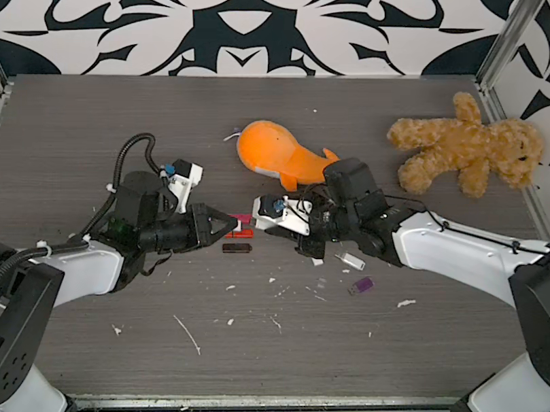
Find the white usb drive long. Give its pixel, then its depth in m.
(349, 260), 0.934 m
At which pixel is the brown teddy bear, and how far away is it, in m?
(508, 151), 1.000 m
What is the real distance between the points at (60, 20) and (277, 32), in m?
0.481
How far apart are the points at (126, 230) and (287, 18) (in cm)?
63.5
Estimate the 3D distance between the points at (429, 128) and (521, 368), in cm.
55.3
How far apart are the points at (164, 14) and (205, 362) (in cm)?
70.5
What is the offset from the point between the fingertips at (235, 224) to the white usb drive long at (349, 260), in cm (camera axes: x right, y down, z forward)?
20.9, 7.6, 6.1
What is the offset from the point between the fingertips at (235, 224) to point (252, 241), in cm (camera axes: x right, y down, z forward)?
3.5, 4.8, 9.2
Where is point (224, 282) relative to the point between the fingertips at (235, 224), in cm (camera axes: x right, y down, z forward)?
-1.8, 11.2, 4.7
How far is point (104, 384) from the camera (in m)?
0.811
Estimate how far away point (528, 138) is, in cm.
101.5
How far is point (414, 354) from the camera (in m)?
0.839
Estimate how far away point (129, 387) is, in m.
0.816
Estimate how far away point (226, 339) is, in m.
0.860
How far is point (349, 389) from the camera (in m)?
0.811
